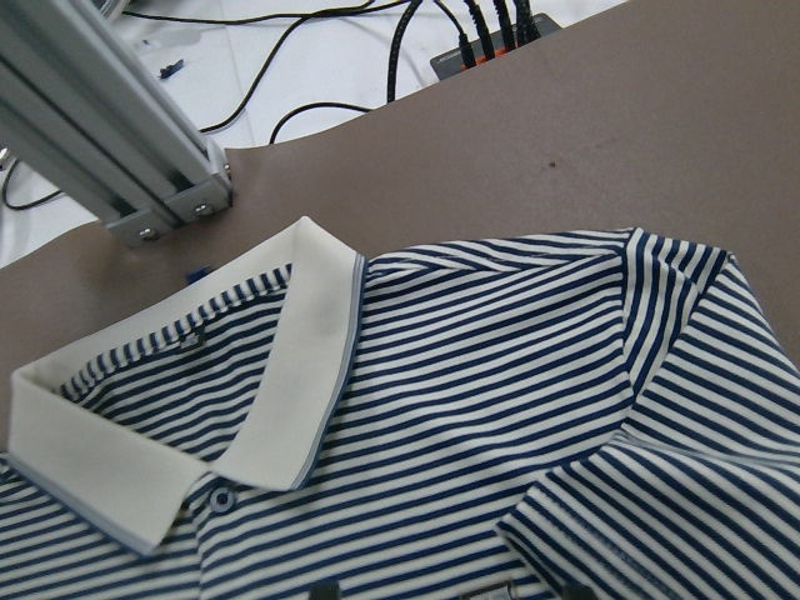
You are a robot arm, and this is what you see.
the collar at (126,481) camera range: 25.1 centimeters.
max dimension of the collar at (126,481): 15.9 centimeters.
